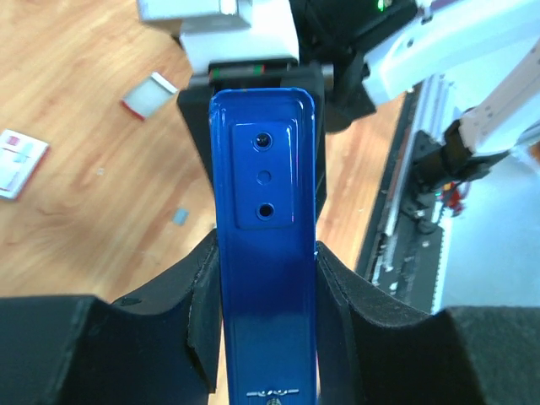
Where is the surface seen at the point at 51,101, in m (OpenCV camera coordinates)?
(-0.258, -0.120, 0.377)

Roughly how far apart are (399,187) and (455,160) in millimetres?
97

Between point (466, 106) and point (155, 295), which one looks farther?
point (466, 106)

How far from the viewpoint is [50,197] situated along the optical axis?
13.60 inches

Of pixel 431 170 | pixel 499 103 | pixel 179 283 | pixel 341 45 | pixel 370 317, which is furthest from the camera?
pixel 431 170

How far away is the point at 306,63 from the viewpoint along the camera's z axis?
0.764 ft

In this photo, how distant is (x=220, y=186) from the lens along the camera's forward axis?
0.367 feet

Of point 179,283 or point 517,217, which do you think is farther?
point 517,217

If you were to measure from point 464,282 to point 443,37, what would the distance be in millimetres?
462

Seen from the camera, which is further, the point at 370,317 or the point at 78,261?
the point at 78,261

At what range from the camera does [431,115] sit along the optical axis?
0.69 metres

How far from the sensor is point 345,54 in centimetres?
23.5

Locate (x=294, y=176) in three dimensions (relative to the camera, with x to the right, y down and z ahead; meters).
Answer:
(0.006, -0.010, 0.111)

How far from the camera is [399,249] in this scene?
0.53m

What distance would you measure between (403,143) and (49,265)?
1.919ft

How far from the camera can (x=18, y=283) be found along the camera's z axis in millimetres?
311

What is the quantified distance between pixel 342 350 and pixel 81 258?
1.131 feet

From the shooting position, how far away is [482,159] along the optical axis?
470 millimetres

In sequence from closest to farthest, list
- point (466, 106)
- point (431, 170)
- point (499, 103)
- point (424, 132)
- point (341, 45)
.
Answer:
point (341, 45), point (499, 103), point (431, 170), point (424, 132), point (466, 106)

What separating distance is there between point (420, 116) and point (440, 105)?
0.288 ft

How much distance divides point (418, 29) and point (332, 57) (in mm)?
74

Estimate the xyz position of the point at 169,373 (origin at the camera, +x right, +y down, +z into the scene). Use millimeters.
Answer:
(-20, 32, 62)

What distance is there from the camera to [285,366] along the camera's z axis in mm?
125
